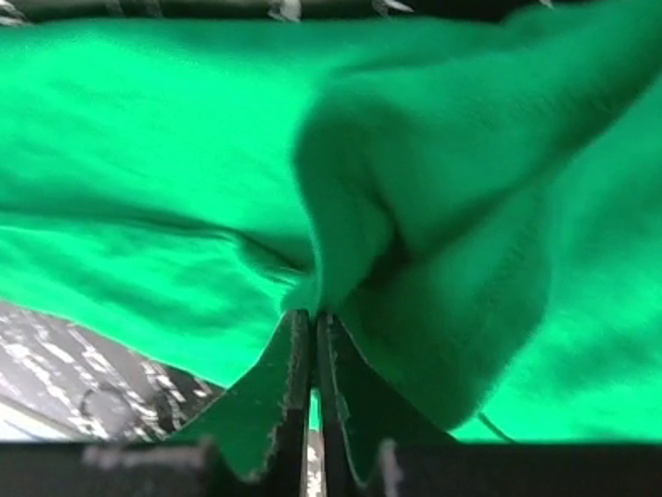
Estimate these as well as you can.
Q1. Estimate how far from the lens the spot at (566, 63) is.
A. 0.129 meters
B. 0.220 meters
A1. A

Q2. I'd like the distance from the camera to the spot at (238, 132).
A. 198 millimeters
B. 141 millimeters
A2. A

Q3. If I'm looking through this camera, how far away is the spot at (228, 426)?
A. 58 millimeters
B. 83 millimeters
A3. B

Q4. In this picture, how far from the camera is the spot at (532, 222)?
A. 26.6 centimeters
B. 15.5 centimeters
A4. B

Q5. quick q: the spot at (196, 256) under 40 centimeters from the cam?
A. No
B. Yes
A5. B

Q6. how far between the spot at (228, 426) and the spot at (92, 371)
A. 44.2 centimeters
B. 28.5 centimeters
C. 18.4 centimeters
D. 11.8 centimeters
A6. A

